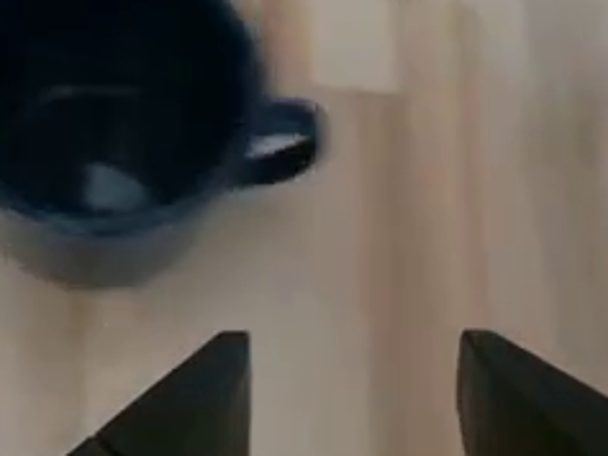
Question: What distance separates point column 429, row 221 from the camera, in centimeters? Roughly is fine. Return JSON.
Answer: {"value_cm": 36}

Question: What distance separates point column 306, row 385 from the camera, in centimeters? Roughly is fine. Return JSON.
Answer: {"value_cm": 33}

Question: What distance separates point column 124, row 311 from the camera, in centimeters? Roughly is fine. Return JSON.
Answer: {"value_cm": 32}

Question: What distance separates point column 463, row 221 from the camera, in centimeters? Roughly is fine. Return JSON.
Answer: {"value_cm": 36}

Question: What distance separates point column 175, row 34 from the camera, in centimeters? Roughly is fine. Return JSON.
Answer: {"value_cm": 29}

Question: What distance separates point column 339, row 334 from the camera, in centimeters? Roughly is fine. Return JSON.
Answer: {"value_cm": 34}

